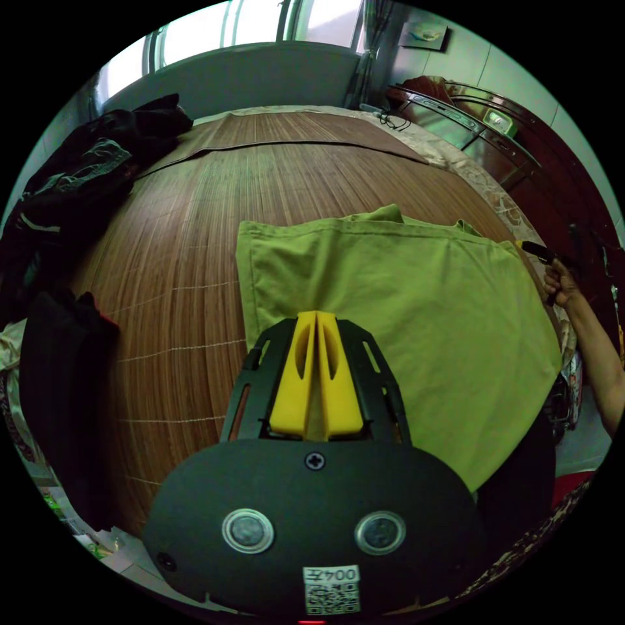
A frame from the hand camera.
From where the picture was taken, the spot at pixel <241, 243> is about 8.1 inches away.
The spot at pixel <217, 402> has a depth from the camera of 6.4 inches.
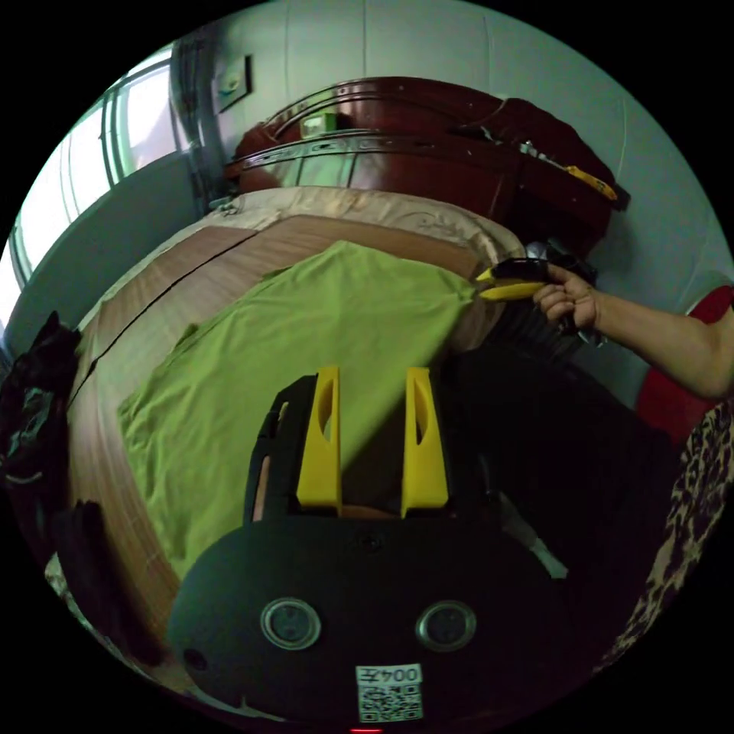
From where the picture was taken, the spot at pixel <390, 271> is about 18.9 inches away.
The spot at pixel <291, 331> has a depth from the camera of 15.2 inches.
